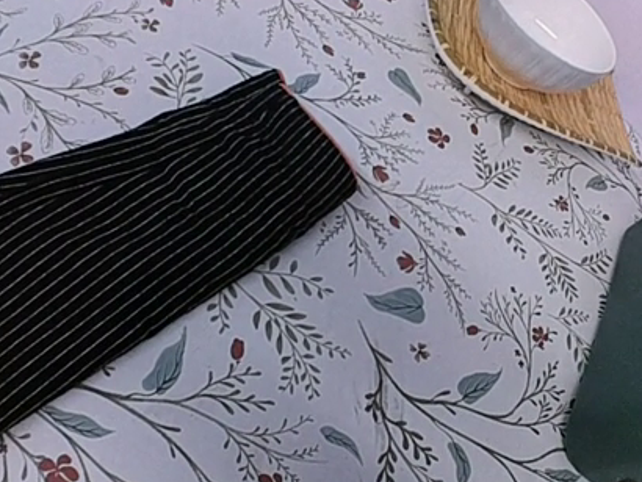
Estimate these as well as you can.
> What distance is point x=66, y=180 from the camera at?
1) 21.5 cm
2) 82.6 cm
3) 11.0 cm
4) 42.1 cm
1
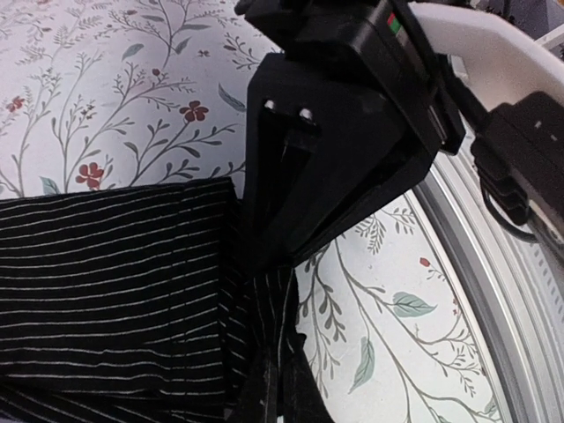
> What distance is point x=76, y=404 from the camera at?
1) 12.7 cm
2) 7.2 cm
2
